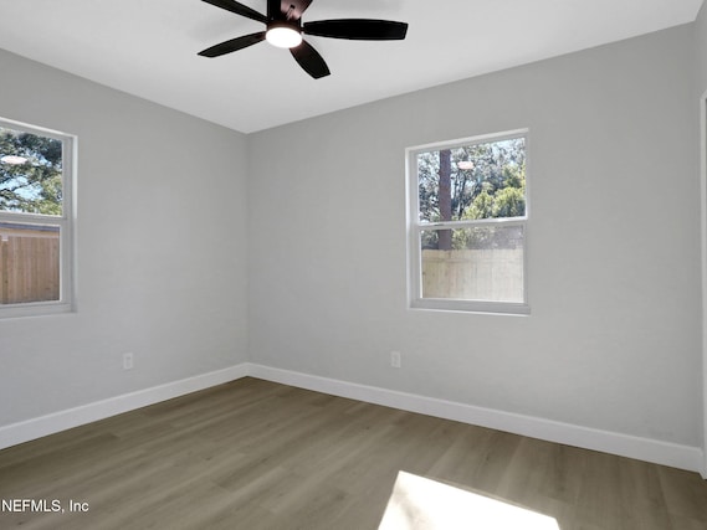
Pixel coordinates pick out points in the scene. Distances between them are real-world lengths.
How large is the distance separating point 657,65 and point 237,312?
161 inches

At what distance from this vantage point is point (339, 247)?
3876 mm

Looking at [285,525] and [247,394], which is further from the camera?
[247,394]

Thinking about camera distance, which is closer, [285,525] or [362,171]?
[285,525]

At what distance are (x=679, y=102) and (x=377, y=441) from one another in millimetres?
2899

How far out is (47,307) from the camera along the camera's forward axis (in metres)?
3.03

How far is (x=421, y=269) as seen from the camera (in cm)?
354

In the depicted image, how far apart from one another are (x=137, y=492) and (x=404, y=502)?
57.1 inches

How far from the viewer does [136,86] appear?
3.31 m

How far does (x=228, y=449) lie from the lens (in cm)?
272

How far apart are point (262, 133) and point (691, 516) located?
4.49 meters

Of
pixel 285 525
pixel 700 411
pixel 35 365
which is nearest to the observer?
pixel 285 525

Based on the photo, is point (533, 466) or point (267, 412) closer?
point (533, 466)

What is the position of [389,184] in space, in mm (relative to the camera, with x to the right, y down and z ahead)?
(317, -713, 3584)

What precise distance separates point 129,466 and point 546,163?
11.2 ft

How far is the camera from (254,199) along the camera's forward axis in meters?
4.51

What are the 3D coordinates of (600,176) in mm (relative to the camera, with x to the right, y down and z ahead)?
(1633, -583, 2696)

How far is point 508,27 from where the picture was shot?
251 centimetres

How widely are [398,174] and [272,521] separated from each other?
270 centimetres

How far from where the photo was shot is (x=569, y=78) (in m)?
2.81

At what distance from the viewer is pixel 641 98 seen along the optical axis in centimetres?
257

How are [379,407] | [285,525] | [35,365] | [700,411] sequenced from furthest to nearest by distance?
[379,407], [35,365], [700,411], [285,525]

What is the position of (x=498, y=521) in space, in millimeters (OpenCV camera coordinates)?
(705, 1249, 1975)
